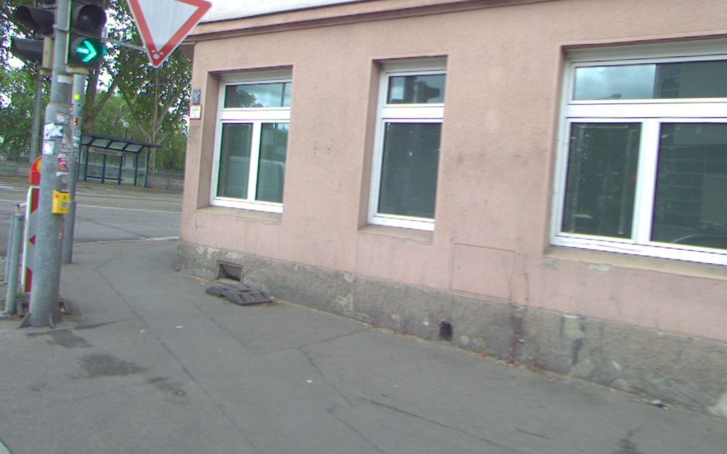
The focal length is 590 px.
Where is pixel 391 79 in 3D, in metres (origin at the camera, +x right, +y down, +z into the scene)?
(0.32, -1.62, 6.74)

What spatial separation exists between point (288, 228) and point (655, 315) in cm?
424

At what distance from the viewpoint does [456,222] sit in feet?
19.6

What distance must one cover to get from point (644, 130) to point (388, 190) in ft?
9.17

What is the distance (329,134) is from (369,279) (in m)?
1.70

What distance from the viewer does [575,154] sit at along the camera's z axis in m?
5.46

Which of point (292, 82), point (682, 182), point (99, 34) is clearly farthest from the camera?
point (292, 82)

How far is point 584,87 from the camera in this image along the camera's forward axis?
17.9 ft

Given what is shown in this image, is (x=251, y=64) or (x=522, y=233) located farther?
(x=251, y=64)

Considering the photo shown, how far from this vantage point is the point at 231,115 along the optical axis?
839 cm

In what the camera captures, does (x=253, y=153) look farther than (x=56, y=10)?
Yes

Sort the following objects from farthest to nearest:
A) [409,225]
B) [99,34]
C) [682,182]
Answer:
[409,225] → [99,34] → [682,182]

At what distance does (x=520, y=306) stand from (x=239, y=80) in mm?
4989

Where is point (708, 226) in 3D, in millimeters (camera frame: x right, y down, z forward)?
(2895, -4, 4827)

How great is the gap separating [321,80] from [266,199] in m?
1.77

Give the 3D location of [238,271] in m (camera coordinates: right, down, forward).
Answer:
(-1.65, 0.57, 8.01)

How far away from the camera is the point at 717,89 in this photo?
15.7 ft

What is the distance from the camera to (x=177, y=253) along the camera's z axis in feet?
34.1

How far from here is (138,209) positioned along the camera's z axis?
20337 mm

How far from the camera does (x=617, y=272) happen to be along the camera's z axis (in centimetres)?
503

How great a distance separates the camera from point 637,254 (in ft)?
16.9

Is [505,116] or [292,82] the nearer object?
[505,116]

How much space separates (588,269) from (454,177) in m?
1.59
